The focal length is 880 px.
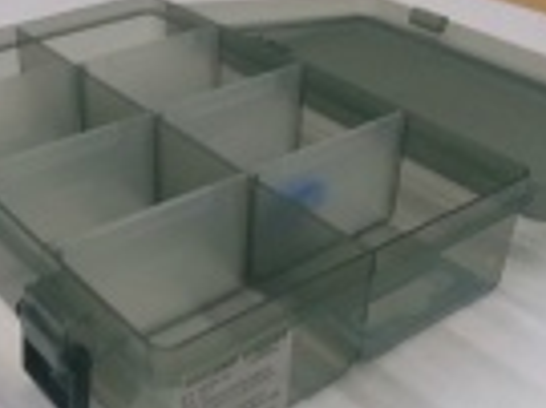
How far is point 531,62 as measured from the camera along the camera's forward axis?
0.410 meters

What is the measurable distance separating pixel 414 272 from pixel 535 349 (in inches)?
2.05

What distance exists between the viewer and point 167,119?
0.905 feet

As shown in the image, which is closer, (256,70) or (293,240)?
(293,240)

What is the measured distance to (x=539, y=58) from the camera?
40.8cm

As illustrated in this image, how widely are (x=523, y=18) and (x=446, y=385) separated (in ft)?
0.973

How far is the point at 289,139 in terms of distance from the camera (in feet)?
1.069

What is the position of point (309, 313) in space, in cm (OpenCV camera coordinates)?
(0.8, 2.5, 20.7)

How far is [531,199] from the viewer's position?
26.7 cm

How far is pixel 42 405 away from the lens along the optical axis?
22.5cm

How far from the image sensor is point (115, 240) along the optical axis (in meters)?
0.225

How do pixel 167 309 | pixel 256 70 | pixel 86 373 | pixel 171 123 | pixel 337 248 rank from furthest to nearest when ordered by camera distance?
pixel 256 70 → pixel 171 123 → pixel 167 309 → pixel 337 248 → pixel 86 373

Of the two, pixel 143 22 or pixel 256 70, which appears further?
pixel 143 22

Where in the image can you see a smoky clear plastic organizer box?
(192, 224)

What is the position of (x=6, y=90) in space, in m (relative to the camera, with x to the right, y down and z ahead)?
(-0.092, -0.039, 0.294)

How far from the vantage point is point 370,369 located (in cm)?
24.5

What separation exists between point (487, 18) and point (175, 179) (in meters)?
0.264

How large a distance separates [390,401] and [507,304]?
0.059 m
